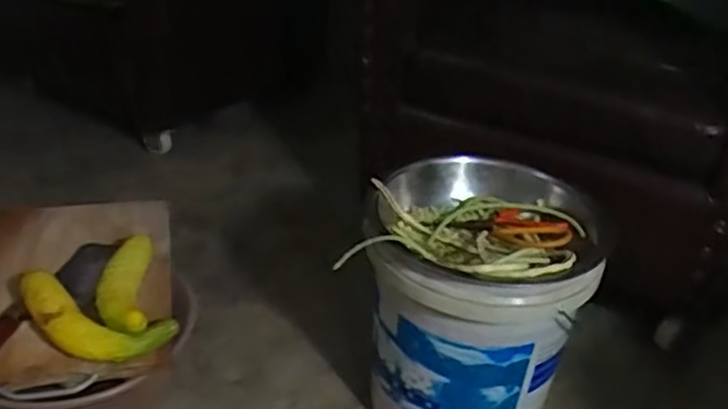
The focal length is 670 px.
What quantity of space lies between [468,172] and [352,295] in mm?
444

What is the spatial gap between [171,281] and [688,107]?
36.98 inches

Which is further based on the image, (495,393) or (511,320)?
(495,393)

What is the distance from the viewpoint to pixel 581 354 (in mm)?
1105

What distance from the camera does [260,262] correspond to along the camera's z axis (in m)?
1.276

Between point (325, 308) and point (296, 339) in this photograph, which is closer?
point (296, 339)

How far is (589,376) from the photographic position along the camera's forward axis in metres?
1.074

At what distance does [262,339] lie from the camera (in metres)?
1.086

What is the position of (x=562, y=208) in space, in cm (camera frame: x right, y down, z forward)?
(25.8, 0.6, 87.5)

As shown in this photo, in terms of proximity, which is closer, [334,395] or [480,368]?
[480,368]

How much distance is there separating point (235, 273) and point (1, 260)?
1.275 feet

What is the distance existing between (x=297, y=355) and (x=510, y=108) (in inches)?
22.68

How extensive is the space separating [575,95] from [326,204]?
0.542 metres

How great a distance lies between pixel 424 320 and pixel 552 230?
216mm

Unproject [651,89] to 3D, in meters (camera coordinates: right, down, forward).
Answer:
(0.514, -0.205, 1.200)

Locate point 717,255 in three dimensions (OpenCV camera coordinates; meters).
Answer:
(0.523, 0.076, 0.993)

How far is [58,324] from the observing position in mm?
830

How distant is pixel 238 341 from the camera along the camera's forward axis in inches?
42.55

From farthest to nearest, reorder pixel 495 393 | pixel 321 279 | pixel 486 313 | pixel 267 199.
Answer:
pixel 267 199 > pixel 321 279 > pixel 495 393 > pixel 486 313

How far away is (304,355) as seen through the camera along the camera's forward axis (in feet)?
3.510

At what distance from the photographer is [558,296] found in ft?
2.435

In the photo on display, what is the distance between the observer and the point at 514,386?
825 mm

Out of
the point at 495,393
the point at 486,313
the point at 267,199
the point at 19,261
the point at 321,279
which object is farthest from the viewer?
the point at 267,199
